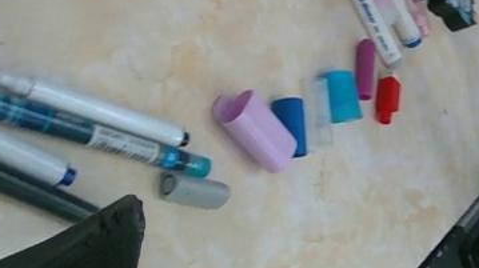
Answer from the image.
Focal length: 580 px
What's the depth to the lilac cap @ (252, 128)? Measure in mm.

About 275 mm from the camera.

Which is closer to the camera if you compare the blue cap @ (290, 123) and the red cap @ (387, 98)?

It looks like the blue cap is nearer.

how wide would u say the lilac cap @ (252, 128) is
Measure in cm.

I'd estimate 2.4 cm.

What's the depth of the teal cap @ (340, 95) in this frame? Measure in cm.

I'd estimate 35.0 cm.

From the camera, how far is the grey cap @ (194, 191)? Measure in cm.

The grey cap @ (194, 191) sits about 24.7 cm away.

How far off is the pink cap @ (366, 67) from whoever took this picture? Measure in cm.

The depth is 38.9 cm.

